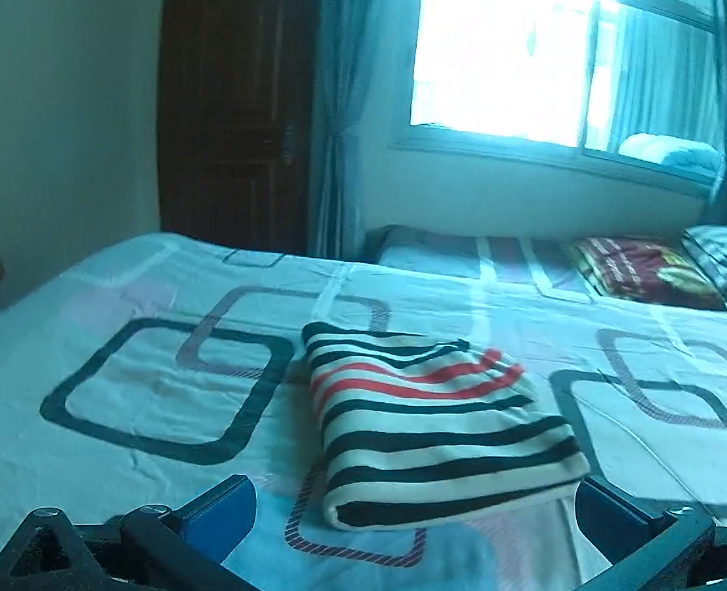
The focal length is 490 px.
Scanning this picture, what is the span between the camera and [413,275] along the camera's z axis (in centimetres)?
84.6

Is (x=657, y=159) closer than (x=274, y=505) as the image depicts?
No

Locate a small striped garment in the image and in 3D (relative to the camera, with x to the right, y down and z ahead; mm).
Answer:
(437, 428), at (63, 112, 400)

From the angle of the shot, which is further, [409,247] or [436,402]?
[409,247]

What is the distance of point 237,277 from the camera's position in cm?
80.3

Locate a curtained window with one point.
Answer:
(549,23)

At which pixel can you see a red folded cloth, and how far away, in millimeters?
[646, 271], 1535 millimeters

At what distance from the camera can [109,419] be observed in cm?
44.5

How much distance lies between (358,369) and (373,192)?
1.831 metres

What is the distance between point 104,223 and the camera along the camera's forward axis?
2.030 m

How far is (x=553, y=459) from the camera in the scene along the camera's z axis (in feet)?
1.225

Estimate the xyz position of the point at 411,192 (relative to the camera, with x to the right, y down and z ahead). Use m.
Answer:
(0.214, -0.477, 2.206)

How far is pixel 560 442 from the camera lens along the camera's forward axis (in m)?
0.386

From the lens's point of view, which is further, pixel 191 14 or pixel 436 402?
pixel 191 14

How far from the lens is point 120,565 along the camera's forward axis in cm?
8.3

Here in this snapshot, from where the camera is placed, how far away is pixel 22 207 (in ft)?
4.989

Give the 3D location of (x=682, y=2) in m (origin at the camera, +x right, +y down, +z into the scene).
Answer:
(1.461, -1.514, 1.681)

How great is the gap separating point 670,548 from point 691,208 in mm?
2537

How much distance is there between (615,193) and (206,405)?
2169 mm

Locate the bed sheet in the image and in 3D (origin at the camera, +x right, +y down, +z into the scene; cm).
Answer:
(124, 383), at (-27.6, 9.1, 50.6)

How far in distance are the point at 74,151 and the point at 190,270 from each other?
57.31 inches
